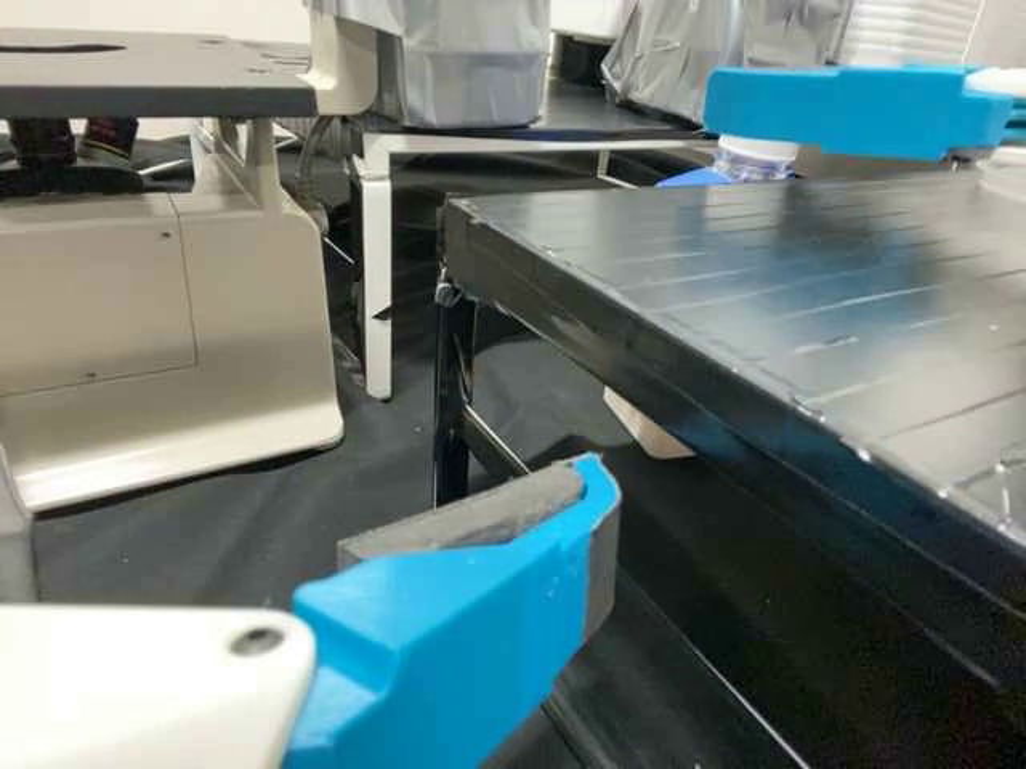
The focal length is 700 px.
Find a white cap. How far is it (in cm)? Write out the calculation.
Position in the image: (757, 148)
Edges: (718, 144), (796, 153)
Apparent size = √((796 - 718)² + (153 - 144)²) = 79 px
True size ≈ 3.7 cm
Depth = focal length · true size / apparent size = 700 · 3.7 / 79 = 32.8 cm
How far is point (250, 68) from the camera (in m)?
0.310
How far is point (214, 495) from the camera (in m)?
0.347
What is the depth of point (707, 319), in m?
0.179
